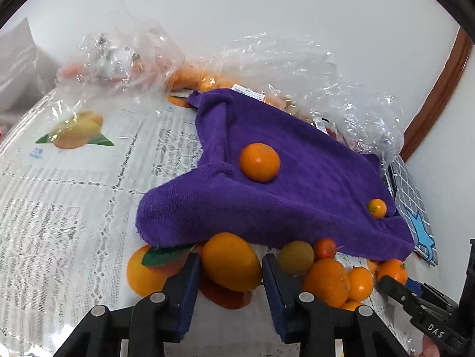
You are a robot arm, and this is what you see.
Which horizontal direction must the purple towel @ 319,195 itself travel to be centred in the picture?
left
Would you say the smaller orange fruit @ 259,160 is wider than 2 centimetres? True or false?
true
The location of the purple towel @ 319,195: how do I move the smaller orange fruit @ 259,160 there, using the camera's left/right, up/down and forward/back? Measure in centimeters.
8.3 centimetres right, 2.8 centimetres down, 5.1 centimetres forward
